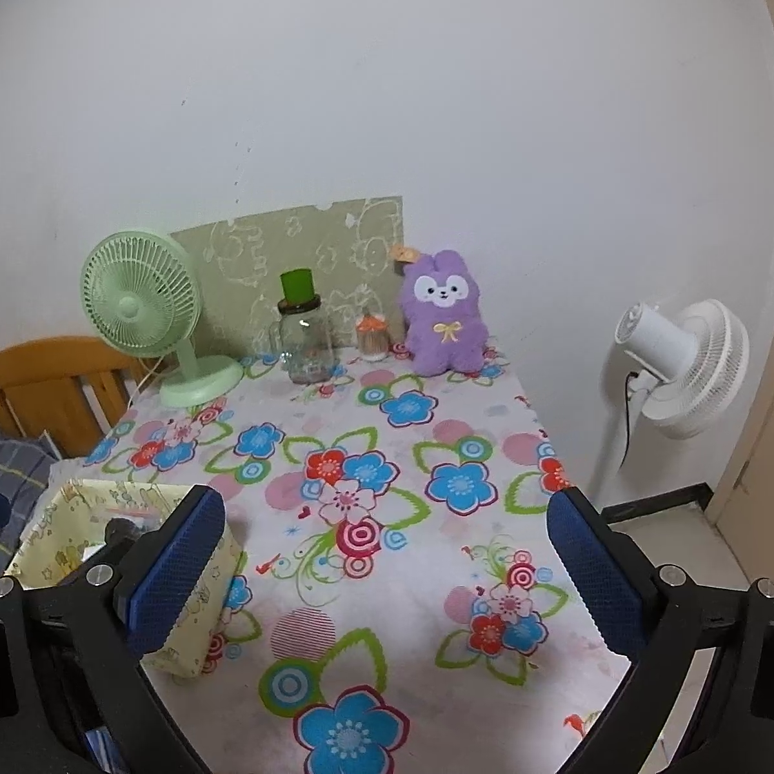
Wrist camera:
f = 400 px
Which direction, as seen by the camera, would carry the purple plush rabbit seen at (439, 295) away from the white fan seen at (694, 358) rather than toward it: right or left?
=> left
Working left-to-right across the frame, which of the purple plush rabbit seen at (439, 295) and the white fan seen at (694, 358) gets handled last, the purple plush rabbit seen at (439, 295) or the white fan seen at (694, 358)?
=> the white fan
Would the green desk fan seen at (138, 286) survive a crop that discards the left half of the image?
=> no
